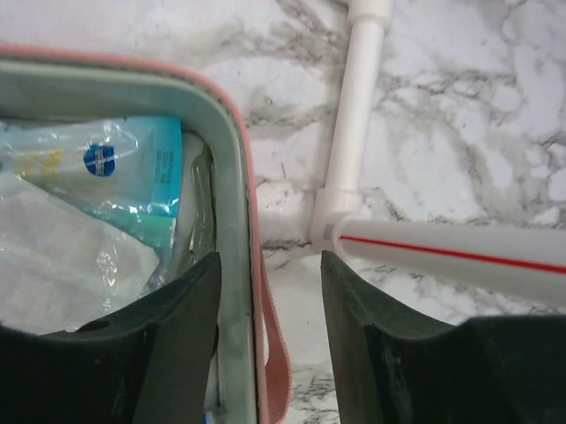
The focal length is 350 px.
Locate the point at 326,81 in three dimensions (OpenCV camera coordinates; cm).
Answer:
(3.2, -10.3, 27.1)

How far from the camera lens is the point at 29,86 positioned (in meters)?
0.15

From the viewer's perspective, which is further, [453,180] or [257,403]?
[453,180]

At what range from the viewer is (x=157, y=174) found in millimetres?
204

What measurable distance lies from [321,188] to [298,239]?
0.04 metres

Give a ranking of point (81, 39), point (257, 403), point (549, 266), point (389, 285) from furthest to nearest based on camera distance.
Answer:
point (389, 285), point (81, 39), point (257, 403), point (549, 266)

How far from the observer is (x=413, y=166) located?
0.30m

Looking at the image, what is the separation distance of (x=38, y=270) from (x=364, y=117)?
0.22 metres

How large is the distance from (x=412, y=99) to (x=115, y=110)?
23.7cm

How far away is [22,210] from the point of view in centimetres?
16.4

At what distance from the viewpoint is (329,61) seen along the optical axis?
271 mm

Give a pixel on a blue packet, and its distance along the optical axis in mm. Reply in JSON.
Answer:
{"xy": [133, 167], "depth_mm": 195}

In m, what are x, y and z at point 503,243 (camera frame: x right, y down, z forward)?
(0.077, 0.010, 0.122)

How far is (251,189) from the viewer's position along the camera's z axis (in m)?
0.16

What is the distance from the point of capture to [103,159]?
0.612 ft

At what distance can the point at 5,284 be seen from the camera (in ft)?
0.53

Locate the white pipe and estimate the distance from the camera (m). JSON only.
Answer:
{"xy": [354, 115], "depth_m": 0.250}

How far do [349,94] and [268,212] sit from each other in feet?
0.34

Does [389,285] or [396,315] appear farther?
[389,285]
